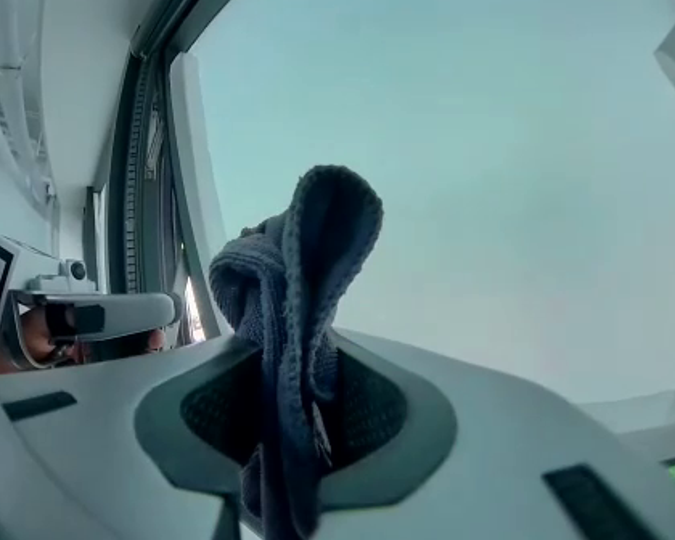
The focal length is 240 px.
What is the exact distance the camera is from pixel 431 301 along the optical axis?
0.255 metres

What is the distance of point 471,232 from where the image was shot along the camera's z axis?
0.214m

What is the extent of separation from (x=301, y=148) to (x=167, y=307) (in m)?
0.239

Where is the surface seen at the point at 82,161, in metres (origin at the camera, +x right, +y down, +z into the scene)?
(-1.457, -0.542, 0.855)

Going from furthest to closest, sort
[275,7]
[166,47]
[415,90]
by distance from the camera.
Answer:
[166,47] > [275,7] > [415,90]

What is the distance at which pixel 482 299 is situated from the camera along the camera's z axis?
0.226m

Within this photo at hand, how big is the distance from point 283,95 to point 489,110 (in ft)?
0.841

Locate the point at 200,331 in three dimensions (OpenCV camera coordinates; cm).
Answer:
(-29.4, 14.7, 49.1)

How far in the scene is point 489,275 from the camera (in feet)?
0.710

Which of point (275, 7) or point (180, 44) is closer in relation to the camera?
point (275, 7)

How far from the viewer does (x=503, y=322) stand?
8.68 inches

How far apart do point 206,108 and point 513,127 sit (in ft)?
1.642

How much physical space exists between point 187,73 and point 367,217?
0.566 m

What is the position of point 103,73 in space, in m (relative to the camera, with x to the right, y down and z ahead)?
(-0.709, -0.561, 0.376)

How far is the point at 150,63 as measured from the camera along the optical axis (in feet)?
1.009

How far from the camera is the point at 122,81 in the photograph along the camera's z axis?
296 millimetres

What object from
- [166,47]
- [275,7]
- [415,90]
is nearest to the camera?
[415,90]

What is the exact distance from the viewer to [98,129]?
0.641 m

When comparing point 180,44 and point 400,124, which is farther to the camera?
point 180,44

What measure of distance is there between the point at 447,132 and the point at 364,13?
0.174 metres

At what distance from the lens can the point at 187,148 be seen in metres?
0.393

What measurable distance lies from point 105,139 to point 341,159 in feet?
4.179

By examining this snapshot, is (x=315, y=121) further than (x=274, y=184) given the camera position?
No
